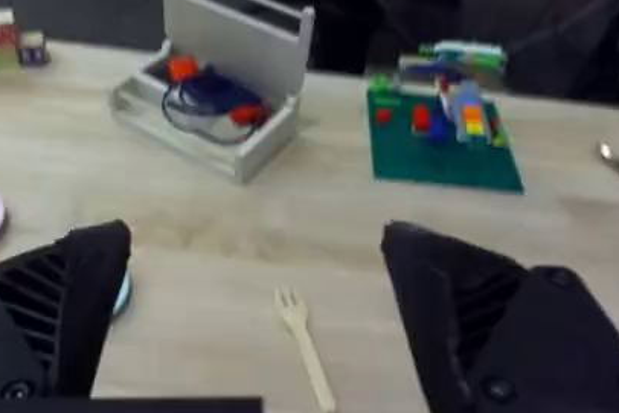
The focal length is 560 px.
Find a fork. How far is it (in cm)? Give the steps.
Pixel: (293, 308)
Endpoints: (283, 287), (336, 410)
Size in the image = sqrt((336 - 283)^2 + (410 - 287)^2) = 134 px
Actual size: about 11.2 cm
Depth = focal length * actual size / size in the image = 560 * 11.2 / 134 = 46.8 cm
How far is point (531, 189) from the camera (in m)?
0.608
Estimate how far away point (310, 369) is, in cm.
44.1
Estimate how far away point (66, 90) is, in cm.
66.6
